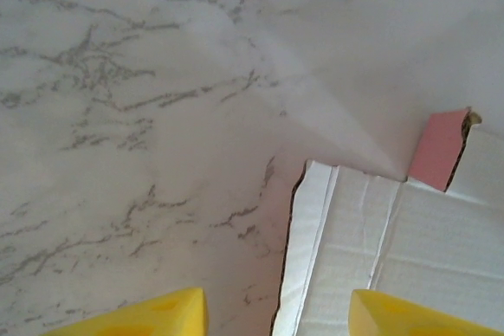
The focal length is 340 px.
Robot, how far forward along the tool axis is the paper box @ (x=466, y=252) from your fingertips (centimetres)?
4.6 cm

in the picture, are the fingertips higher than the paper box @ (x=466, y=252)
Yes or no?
No

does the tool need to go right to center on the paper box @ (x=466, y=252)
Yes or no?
Yes

